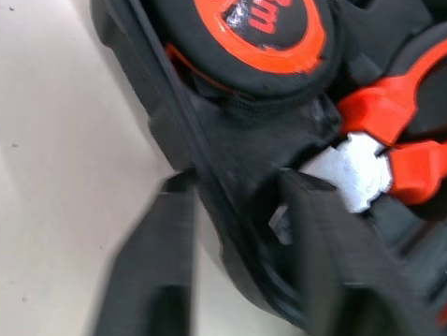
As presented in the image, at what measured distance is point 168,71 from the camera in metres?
0.091

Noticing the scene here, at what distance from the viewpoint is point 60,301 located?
9.8cm

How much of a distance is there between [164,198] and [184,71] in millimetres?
34

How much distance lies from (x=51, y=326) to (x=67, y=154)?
0.047m

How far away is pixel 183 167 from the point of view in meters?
0.100

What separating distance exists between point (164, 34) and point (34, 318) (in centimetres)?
8.1

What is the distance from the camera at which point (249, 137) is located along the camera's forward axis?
101 mm

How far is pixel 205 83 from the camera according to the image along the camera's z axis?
0.096m

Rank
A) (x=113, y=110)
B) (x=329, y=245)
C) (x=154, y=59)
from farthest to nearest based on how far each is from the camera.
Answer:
1. (x=113, y=110)
2. (x=154, y=59)
3. (x=329, y=245)

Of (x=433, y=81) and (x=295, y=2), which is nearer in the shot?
(x=295, y=2)

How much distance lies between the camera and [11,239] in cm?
9.6

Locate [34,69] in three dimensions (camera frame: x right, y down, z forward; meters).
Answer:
(-0.057, -0.030, 0.108)

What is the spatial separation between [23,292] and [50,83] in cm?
6.0

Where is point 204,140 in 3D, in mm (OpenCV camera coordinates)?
(-5, -7, 93)

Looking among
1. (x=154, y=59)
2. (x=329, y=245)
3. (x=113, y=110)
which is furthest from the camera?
(x=113, y=110)

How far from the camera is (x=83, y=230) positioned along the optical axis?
10.4 centimetres

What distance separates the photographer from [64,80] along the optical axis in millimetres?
111

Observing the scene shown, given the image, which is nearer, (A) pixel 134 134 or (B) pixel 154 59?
(B) pixel 154 59

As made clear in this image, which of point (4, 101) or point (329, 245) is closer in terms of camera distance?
point (329, 245)

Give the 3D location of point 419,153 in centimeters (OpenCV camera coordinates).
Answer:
(5.9, -0.5, 11.3)

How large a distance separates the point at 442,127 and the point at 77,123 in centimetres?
12.1

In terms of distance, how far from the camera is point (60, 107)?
10.9 cm

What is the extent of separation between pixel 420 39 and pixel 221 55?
7.6 cm
